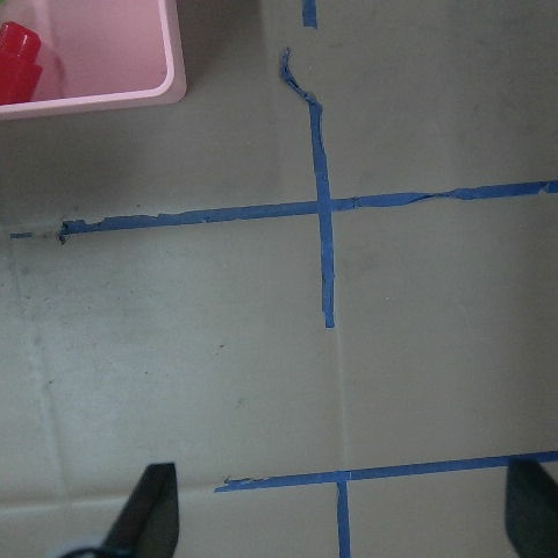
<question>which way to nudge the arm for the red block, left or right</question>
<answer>left</answer>
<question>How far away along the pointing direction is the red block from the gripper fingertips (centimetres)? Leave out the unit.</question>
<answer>23.7</answer>
